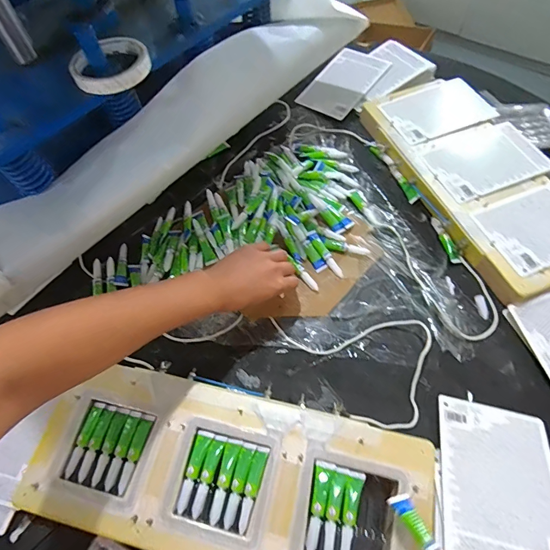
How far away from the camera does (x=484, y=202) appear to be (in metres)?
0.565

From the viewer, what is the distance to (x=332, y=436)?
1.377 ft

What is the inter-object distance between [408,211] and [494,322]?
211 millimetres

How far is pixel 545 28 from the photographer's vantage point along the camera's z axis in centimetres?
192.1

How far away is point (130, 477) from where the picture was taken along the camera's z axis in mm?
407

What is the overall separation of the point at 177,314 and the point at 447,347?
0.345 meters

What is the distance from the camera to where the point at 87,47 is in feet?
1.422

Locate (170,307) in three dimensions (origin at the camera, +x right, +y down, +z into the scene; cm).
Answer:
(-10.6, 3.2, 38.2)

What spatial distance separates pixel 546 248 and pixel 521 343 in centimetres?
13.3

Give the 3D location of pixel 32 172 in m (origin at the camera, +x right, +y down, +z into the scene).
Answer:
(-0.288, -0.122, 0.446)

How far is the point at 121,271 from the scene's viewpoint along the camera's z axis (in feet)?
1.861

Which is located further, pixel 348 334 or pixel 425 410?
pixel 348 334

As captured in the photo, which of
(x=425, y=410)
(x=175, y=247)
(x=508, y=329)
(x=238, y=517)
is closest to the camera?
(x=238, y=517)

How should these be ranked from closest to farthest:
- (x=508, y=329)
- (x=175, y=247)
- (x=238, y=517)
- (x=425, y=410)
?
(x=238, y=517)
(x=425, y=410)
(x=508, y=329)
(x=175, y=247)

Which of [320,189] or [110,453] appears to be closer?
[110,453]

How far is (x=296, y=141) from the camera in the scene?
0.697m

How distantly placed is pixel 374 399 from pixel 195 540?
0.250m

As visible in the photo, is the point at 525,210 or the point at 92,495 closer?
the point at 92,495

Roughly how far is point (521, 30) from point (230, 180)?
7.130 feet

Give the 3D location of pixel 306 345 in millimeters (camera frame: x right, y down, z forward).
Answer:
(42, 94, 510)

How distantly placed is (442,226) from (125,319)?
46.4 centimetres

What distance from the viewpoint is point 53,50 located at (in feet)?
1.596

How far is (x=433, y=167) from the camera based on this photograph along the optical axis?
1.992ft
